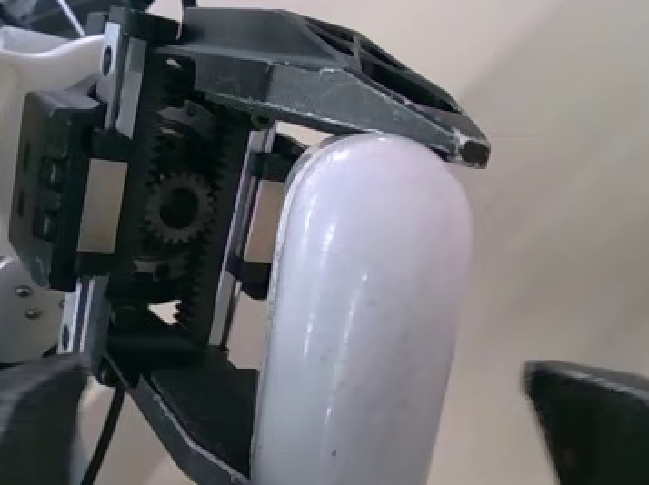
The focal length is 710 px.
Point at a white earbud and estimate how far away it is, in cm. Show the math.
Pixel: (373, 255)
Endpoints: (268, 338), (449, 365)
Apparent size = √((449 - 268)² + (365 - 338)²) = 183 px
True size ≈ 2.3 cm
Depth = focal length × true size / apparent size = 710 × 2.3 / 183 = 8.9 cm
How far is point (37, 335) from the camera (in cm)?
25.9
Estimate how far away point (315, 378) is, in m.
0.085
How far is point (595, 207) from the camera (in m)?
0.224
